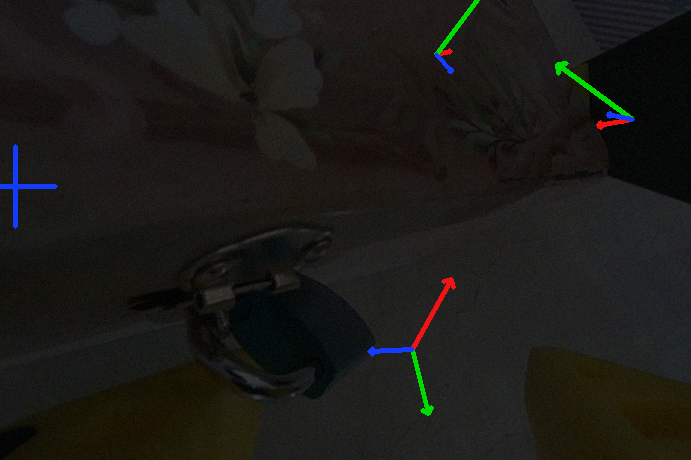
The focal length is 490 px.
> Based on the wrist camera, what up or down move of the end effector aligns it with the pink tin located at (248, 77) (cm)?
up: 5.8
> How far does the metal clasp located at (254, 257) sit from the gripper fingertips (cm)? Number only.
4.2
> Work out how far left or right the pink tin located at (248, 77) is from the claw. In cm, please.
left: 1.9
